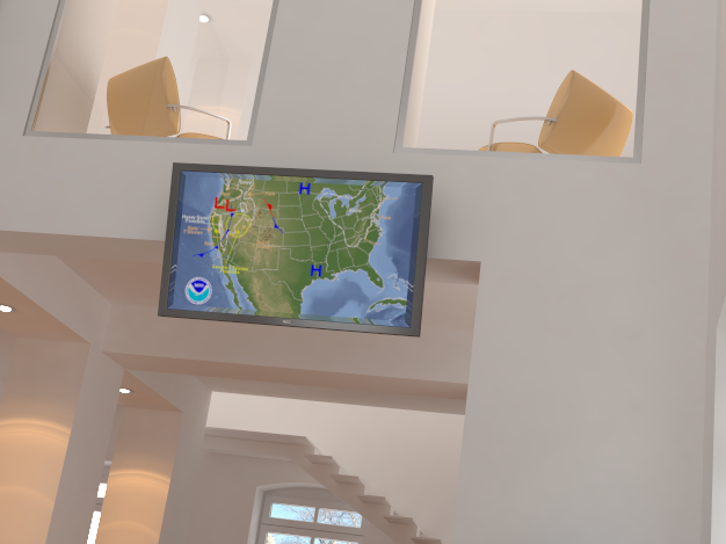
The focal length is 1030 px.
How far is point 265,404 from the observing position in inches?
470

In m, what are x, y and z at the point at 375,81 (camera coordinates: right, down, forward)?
(0.07, -1.06, 5.78)

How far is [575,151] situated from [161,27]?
8.43 feet

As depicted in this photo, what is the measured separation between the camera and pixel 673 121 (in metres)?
5.40

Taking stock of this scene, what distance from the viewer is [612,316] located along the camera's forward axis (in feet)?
16.6

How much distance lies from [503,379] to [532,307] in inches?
15.8

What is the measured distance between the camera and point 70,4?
20.9ft

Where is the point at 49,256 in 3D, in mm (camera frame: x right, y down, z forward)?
(-2211, -105, 7260)

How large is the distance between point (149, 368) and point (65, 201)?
2.90 m

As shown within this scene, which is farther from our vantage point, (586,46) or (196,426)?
(196,426)

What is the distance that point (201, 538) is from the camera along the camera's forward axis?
37.6 feet

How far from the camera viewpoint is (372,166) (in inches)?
220

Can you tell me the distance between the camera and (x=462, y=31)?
5836mm

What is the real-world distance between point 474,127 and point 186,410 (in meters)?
5.49

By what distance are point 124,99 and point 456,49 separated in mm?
1942

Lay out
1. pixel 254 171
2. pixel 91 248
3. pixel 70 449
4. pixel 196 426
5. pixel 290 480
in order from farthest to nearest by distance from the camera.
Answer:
pixel 290 480 → pixel 196 426 → pixel 70 449 → pixel 91 248 → pixel 254 171

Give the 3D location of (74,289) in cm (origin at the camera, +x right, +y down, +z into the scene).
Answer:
(-215, 13, 766)

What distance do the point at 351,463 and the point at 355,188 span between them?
22.1 ft

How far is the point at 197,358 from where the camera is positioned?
315 inches

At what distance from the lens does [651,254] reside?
16.9 ft

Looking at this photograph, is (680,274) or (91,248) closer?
(680,274)

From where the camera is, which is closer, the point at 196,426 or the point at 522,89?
the point at 522,89

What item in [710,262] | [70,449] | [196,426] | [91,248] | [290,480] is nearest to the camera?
[710,262]
